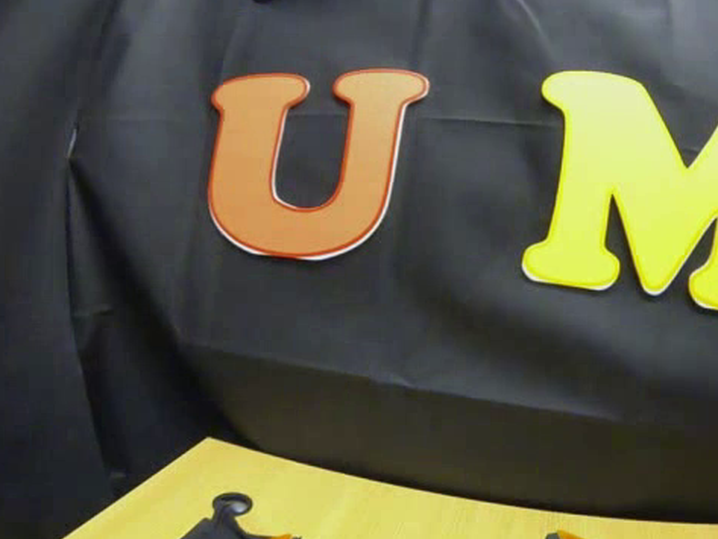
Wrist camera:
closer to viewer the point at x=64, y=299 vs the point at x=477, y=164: the point at x=477, y=164
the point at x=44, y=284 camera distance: 28.1 inches
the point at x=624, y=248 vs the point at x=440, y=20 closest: the point at x=624, y=248
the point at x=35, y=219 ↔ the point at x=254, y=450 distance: 22.9 inches
